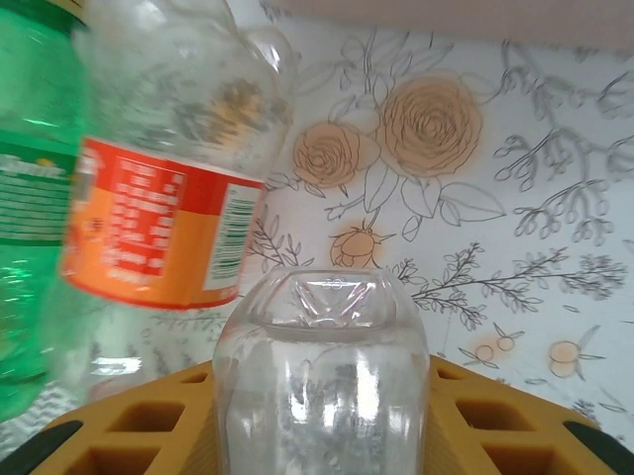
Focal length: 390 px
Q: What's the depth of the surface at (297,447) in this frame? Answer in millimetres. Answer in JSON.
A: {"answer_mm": 70}
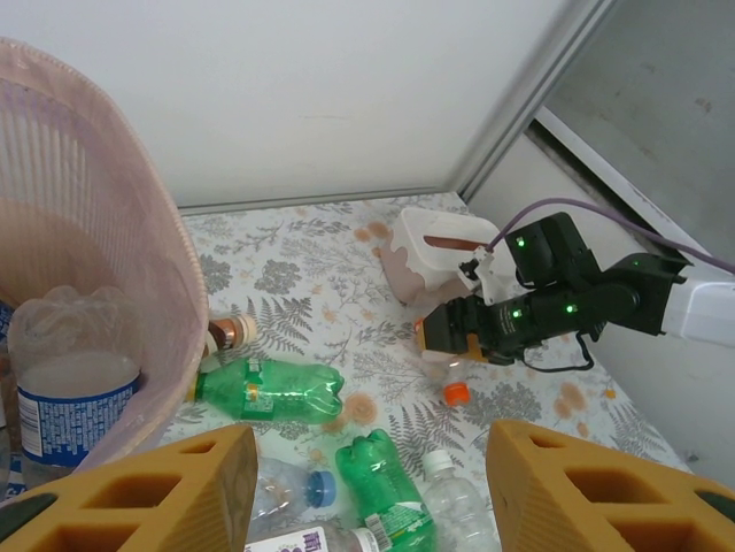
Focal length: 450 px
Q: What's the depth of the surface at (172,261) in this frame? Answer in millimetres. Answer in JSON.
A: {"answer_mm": 202}
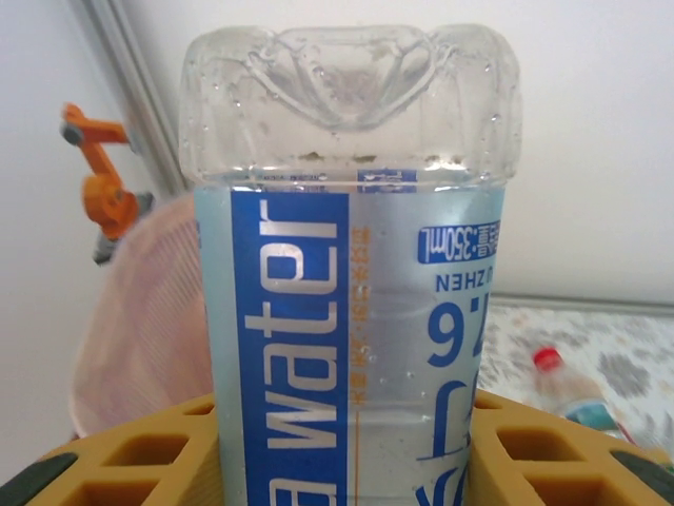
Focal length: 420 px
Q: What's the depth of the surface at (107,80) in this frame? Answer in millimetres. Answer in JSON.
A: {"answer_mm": 458}
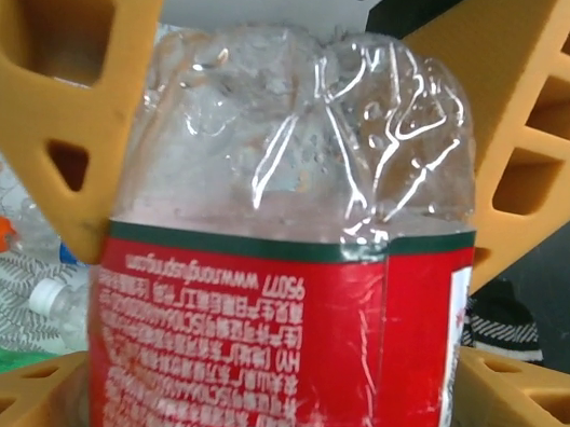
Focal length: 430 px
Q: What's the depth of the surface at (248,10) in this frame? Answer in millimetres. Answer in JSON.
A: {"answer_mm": 744}
